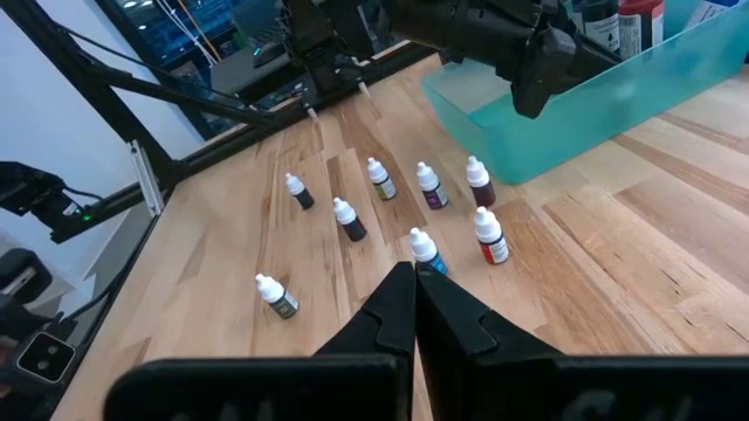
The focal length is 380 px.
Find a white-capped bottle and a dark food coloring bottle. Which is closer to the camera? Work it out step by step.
White-capped bottle: pixel (489, 234), depth ~ 27.1 cm
Dark food coloring bottle: pixel (435, 197), depth ~ 35.6 cm
Depths: 27.1 < 35.6
Answer: white-capped bottle
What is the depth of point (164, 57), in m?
3.315
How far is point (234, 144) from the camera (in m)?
0.740
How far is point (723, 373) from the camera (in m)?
0.035
